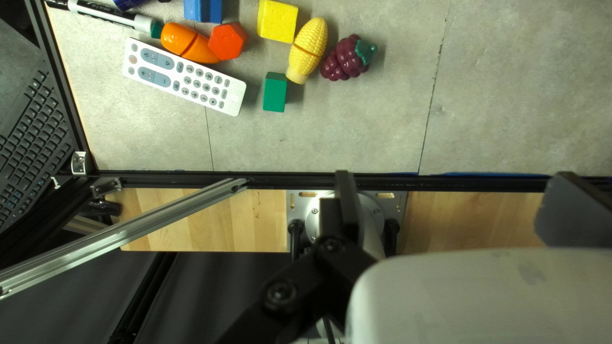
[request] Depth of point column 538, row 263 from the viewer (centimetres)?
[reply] 8 centimeters
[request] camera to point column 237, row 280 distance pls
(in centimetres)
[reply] 109 centimeters
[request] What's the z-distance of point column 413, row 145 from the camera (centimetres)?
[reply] 49 centimeters
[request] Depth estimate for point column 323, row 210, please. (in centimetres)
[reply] 13 centimeters
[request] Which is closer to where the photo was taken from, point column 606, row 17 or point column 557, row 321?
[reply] point column 557, row 321
